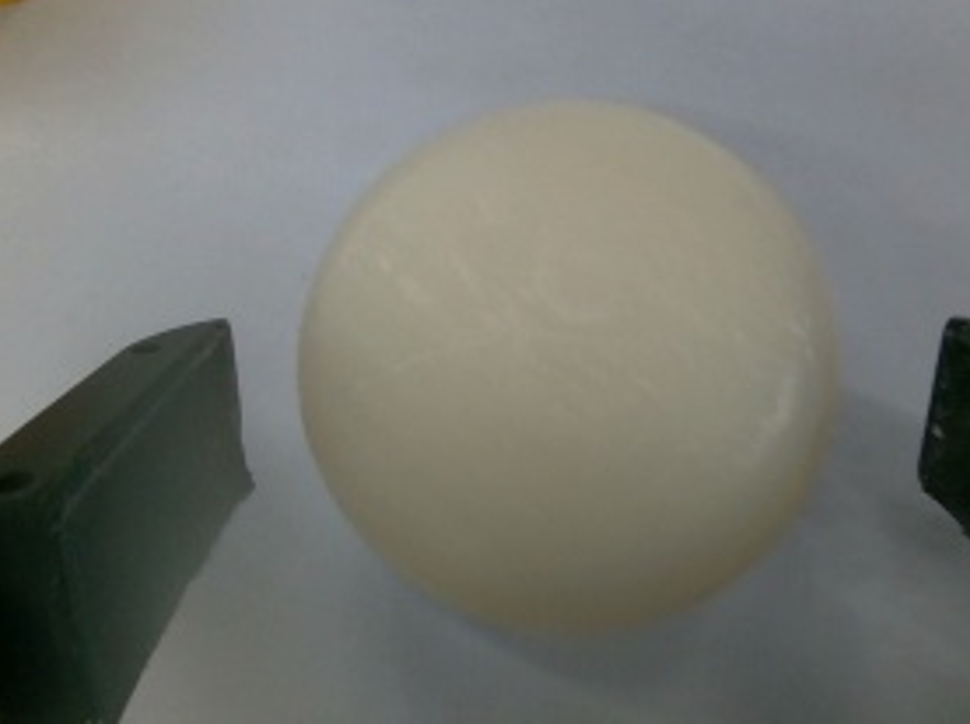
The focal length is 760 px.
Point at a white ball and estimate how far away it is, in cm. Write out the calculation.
Location: (569, 334)
Edge pixels: (299, 365), (831, 365)
Span in the image = 831 - 299 = 532 px
Real span ~ 6.4 cm
Distance from the camera = focal length * real span / span in the image = 760 * 6.4 / 532 = 9.1 cm
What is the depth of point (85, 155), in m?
0.152
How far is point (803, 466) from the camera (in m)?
0.086
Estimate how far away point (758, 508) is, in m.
0.084
